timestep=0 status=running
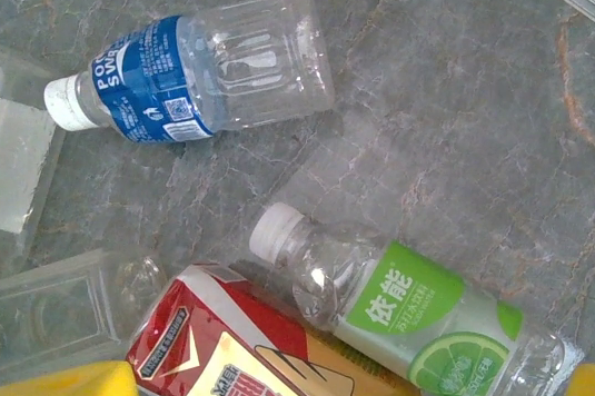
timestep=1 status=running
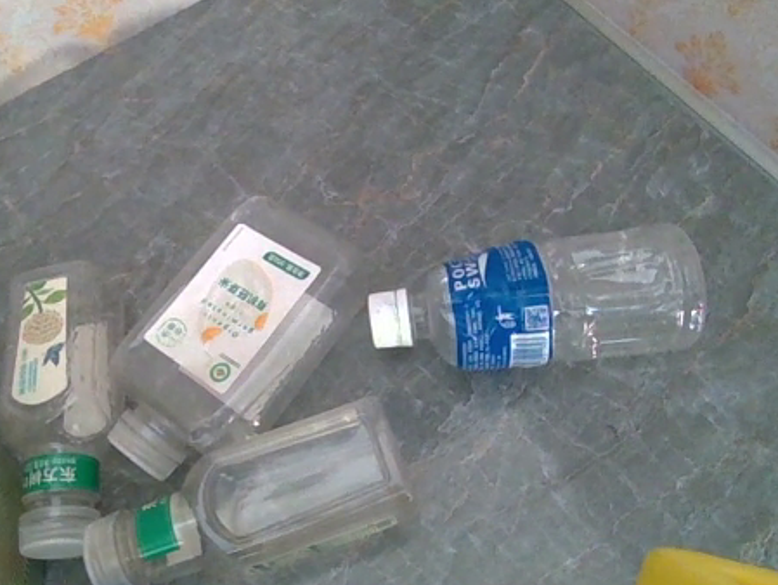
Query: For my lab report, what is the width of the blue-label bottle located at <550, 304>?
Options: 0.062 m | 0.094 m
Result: 0.062 m
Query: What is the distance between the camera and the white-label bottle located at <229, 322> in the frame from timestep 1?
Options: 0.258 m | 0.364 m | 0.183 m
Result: 0.364 m
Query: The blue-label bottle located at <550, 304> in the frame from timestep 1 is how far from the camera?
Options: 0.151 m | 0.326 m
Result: 0.326 m
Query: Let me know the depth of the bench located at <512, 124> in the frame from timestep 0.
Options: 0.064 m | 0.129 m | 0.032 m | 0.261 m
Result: 0.261 m
